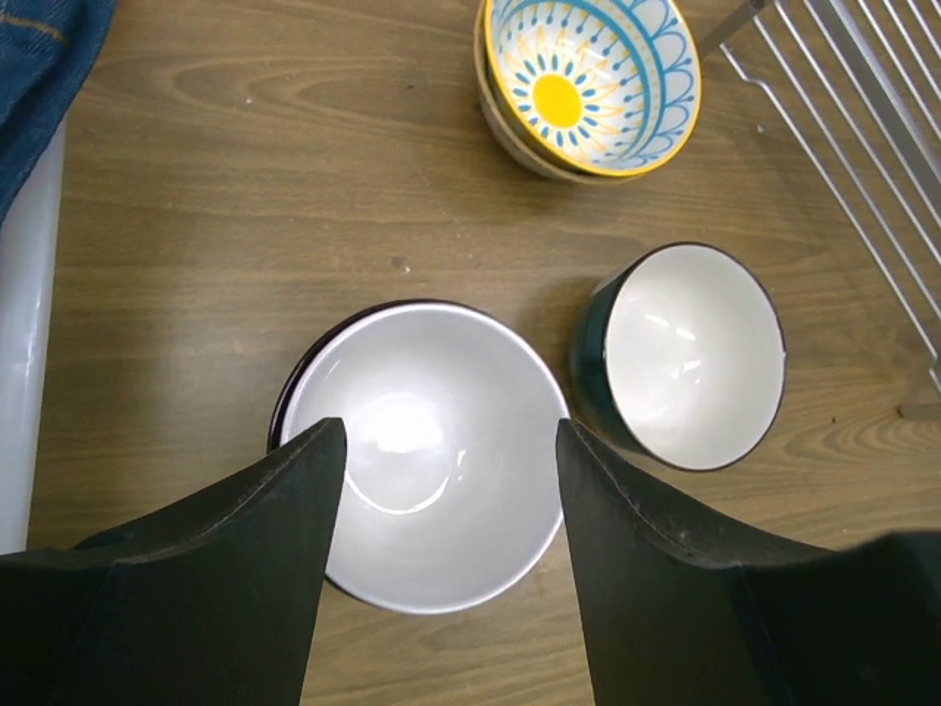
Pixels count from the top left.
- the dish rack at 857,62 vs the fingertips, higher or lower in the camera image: higher
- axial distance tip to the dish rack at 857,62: 0.230 m
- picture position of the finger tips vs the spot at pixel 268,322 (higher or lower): lower
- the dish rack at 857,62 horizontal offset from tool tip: right by 0.208 m
